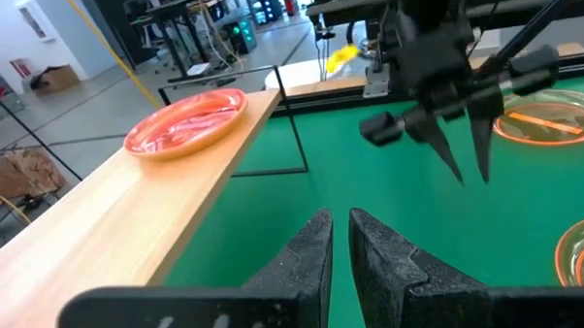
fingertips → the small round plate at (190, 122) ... 13.8 in.
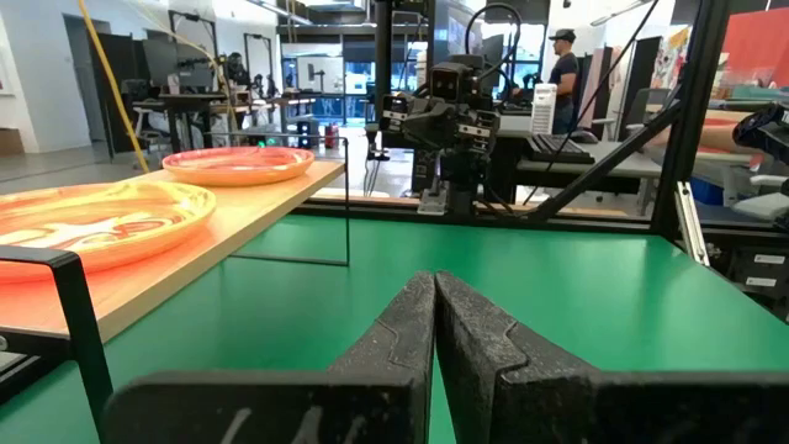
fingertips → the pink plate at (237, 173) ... 13.1 in.
